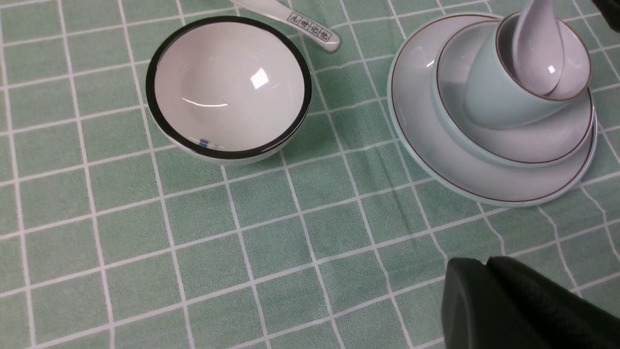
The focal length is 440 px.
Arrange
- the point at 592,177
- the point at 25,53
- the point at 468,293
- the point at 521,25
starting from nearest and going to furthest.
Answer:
the point at 468,293, the point at 521,25, the point at 25,53, the point at 592,177

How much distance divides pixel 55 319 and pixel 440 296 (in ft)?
0.877

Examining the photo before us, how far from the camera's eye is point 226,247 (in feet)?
1.048

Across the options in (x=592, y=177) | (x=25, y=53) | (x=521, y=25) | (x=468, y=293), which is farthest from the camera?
(x=592, y=177)

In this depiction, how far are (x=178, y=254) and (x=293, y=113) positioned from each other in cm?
13.0

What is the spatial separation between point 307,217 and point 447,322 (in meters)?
0.222

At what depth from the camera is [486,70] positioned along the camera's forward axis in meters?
0.310

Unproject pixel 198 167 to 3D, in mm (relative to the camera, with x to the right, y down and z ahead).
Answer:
(-87, -9, 337)

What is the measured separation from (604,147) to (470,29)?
0.167m

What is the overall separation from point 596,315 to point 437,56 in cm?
28.4

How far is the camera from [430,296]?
0.327m

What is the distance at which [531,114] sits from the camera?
0.312m

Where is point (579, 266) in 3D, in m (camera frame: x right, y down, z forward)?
(0.213, 0.069, 0.350)

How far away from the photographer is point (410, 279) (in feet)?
1.081

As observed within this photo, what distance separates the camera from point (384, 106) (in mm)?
374

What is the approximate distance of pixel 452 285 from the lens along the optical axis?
0.112m

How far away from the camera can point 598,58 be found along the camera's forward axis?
0.425 m

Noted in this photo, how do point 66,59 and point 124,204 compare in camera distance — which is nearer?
point 124,204

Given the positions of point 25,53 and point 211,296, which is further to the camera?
point 25,53

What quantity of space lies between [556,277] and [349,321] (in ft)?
0.556

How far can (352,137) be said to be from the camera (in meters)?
0.362

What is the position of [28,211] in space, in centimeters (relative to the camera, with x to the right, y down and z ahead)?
(-20.0, 2.2, 31.0)

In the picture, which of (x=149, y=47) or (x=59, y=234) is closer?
(x=59, y=234)
